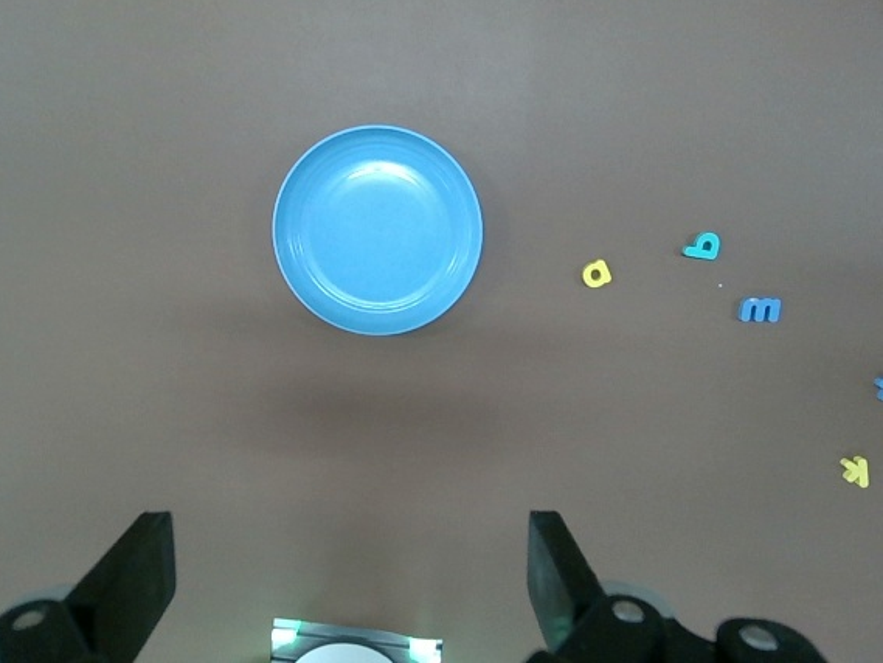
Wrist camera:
check: width of the blue plate @ (377,230) < 10cm? Return a boolean.
False
